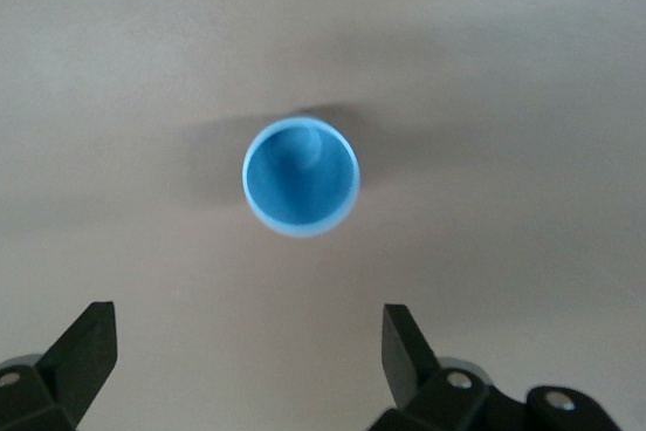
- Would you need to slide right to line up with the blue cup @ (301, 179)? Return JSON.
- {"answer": true}
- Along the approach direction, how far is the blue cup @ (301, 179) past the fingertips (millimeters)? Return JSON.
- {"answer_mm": 242}
